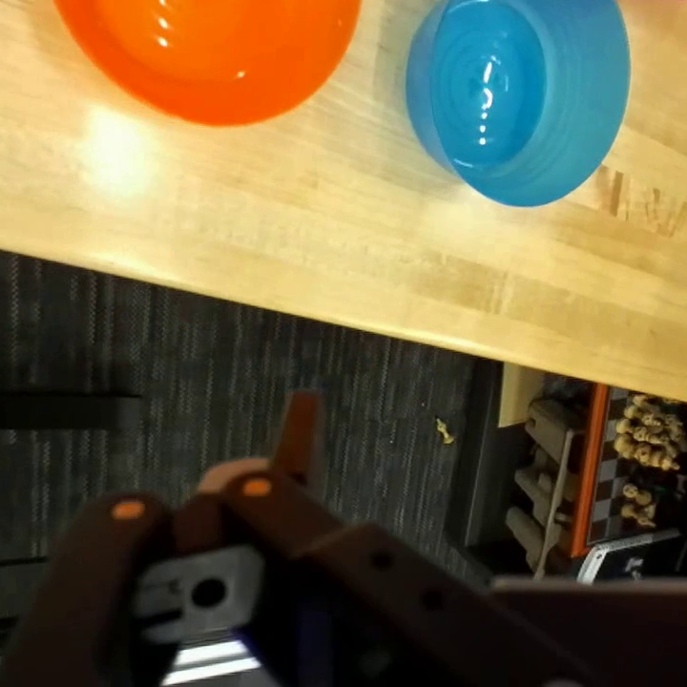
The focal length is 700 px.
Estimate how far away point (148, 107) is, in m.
0.292
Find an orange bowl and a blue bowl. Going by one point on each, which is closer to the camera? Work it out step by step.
Orange bowl: at (220, 60), depth ≈ 31.1 cm
Blue bowl: at (517, 74), depth ≈ 38.1 cm
Compare the depths: 31.1 < 38.1
Answer: orange bowl
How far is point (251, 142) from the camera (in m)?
0.326
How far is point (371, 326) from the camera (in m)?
0.378
